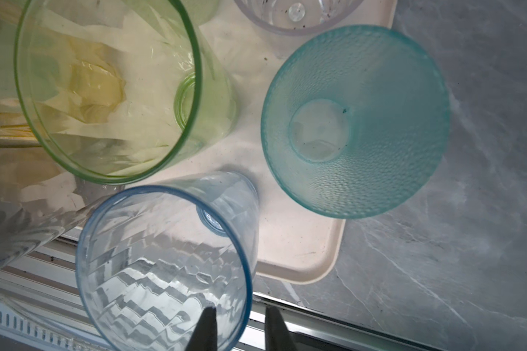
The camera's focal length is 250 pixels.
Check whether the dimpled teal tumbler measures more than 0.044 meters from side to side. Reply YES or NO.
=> YES.
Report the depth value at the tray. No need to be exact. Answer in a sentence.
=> It's roughly 0.24 meters from the lens.
